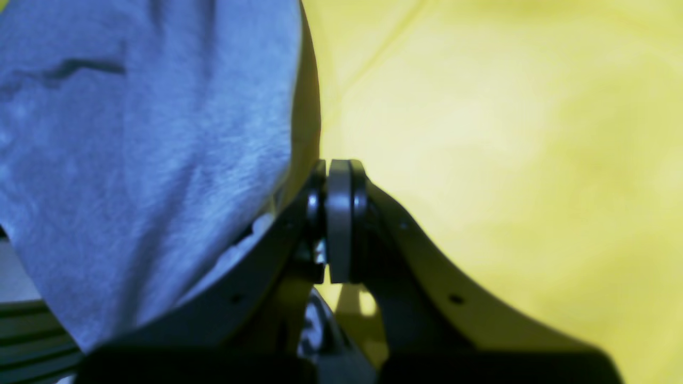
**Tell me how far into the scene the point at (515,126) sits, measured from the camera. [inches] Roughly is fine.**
Looks like 7 in.

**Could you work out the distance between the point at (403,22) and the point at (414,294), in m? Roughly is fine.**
approx 0.20 m

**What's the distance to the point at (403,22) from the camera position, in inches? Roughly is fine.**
8 in.

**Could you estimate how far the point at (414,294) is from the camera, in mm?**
That's 64 mm.

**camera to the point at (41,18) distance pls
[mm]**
Roughly 234 mm.

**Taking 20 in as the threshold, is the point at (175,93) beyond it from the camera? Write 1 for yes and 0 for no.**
0

